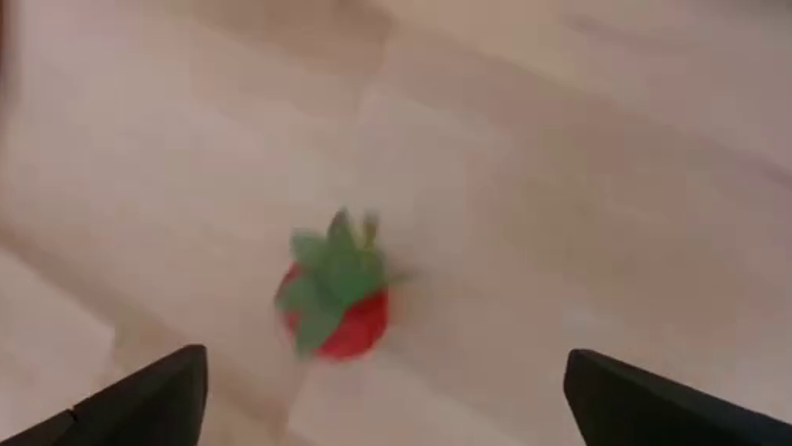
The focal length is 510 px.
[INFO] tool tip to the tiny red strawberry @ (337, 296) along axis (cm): 3.4
